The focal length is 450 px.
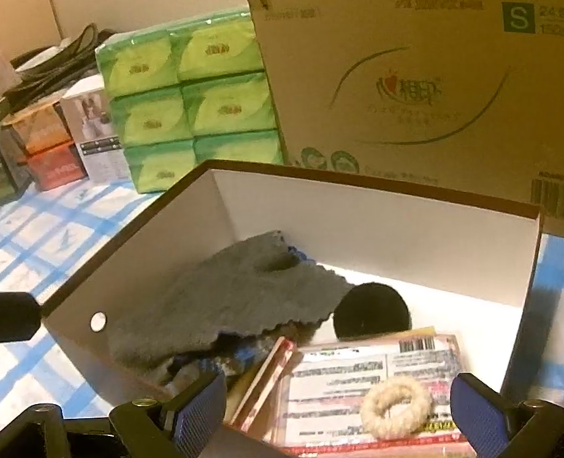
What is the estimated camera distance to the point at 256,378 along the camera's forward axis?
338mm

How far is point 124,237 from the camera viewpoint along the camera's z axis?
0.41 metres

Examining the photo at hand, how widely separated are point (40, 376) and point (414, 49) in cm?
52.0

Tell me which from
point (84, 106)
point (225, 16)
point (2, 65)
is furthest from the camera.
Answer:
point (2, 65)

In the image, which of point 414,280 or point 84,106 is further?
point 84,106

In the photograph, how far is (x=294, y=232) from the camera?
48.1cm

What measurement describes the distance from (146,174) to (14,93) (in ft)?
2.93

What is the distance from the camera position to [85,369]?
13.69 inches

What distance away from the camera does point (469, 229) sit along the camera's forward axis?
35.7 cm

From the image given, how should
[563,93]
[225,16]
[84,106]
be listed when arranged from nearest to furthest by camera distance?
[563,93] < [225,16] < [84,106]

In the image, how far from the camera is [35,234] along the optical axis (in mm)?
719

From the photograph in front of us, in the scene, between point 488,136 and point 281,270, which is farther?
point 281,270

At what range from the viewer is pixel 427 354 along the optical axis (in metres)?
0.32

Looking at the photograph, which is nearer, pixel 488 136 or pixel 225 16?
pixel 488 136

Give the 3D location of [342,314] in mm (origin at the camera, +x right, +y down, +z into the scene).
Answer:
(55, 78, 415)

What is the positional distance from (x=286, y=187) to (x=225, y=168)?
0.08m

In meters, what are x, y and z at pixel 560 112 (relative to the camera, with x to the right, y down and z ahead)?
(0.251, -0.113, 0.358)

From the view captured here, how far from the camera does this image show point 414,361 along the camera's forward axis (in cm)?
32.0

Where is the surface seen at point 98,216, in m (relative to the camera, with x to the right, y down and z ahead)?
(-0.296, -0.024, 0.700)

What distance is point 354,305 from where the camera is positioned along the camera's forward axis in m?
0.42

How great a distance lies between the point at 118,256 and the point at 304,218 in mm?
185

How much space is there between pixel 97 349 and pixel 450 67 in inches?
16.61

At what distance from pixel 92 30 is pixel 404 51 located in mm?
1419
